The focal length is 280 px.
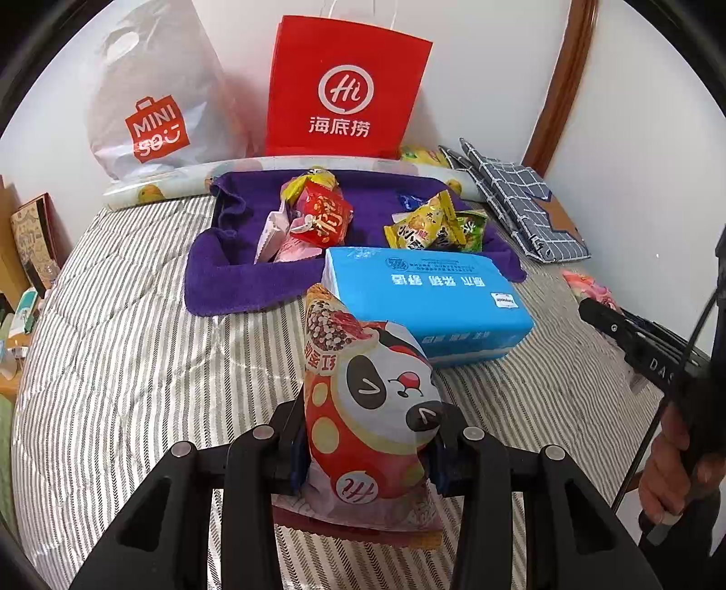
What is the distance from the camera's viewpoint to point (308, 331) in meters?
0.094

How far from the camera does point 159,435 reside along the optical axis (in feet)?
0.430

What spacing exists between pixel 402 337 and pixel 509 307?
0.470 feet

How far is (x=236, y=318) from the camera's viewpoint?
21.1 centimetres

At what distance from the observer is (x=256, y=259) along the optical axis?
22.9 centimetres

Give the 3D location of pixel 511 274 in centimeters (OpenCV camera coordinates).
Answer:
(18.5, -4.5, 32.8)

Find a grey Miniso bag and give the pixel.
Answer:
[154,100]

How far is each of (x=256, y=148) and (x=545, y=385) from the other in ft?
1.818

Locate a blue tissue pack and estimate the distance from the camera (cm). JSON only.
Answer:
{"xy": [431, 300], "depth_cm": 18.2}

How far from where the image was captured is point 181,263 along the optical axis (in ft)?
0.779

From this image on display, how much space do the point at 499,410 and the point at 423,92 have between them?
0.598 metres

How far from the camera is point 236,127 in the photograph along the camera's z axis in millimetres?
320

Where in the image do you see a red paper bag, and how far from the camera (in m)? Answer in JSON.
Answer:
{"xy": [345, 86], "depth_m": 0.319}

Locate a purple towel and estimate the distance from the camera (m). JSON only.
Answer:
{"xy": [236, 282], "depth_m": 0.196}

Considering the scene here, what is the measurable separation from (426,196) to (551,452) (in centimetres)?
41.6

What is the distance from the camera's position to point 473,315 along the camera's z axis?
0.184m

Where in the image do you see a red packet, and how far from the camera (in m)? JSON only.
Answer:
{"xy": [325, 213], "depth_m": 0.218}

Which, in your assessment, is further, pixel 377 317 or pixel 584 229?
pixel 584 229

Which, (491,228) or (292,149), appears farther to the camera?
(292,149)

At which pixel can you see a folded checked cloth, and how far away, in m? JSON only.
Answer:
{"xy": [513, 200], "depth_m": 0.404}

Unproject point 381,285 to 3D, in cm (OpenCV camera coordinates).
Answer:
(0.8, -1.5, 18.1)

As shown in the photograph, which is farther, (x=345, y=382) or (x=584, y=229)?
(x=584, y=229)

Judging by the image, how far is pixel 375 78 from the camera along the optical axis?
0.315 metres
